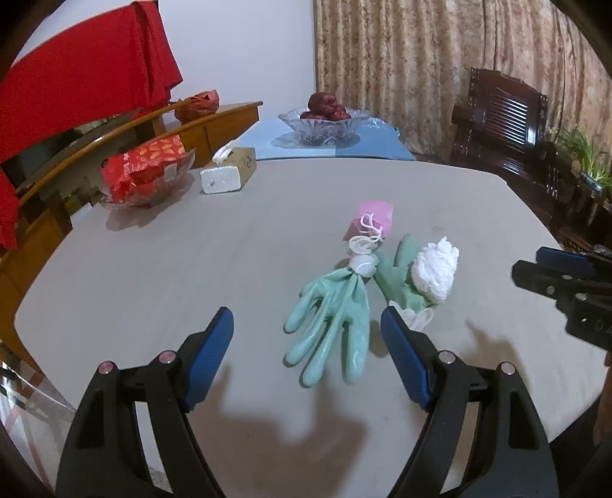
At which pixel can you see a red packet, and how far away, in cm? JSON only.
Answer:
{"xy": [145, 172], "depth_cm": 32.9}

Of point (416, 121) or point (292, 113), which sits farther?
point (416, 121)

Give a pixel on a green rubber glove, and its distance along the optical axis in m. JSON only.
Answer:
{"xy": [332, 318], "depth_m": 0.207}

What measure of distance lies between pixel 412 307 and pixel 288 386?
0.132 meters

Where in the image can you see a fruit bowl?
(325, 118)

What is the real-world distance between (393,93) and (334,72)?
0.664 meters

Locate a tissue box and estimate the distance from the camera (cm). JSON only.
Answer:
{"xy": [227, 172], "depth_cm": 41.4}

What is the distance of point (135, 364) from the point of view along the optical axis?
183 millimetres

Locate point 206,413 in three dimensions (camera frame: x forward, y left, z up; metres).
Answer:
(0.155, 0.088, -0.141)

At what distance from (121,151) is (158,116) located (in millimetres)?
407

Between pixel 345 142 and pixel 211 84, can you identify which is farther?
pixel 211 84

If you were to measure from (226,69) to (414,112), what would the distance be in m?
1.660

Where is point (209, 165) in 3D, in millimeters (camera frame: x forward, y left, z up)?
(416, 195, 169)

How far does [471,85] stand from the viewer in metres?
1.112

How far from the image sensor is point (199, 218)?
0.381m

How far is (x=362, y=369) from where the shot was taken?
0.572 ft

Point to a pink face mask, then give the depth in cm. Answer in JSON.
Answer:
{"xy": [373, 220], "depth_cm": 27.6}

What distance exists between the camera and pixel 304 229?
0.333m

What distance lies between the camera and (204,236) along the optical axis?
340mm

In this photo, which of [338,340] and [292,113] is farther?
[292,113]

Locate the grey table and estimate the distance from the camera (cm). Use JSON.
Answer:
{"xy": [191, 268], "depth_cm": 29.0}

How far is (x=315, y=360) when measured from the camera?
17.5 centimetres

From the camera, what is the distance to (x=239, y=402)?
16.5 centimetres
